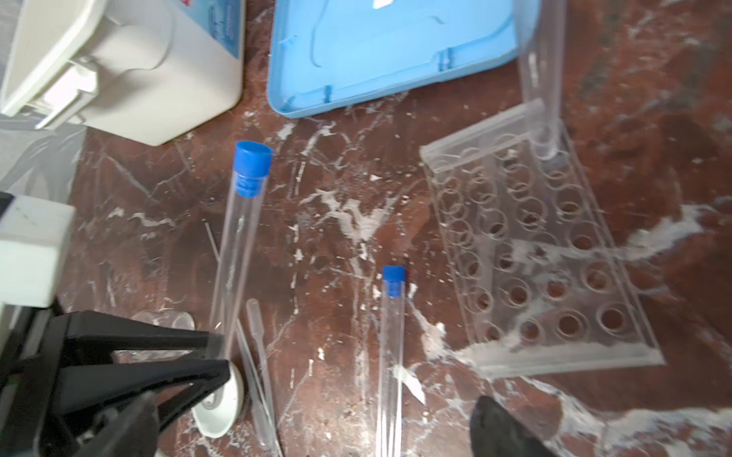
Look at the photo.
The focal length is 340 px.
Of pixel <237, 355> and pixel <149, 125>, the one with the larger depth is pixel <149, 125>.
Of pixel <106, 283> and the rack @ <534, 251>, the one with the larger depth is pixel <106, 283>.
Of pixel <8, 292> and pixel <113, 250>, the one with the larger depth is pixel <113, 250>.
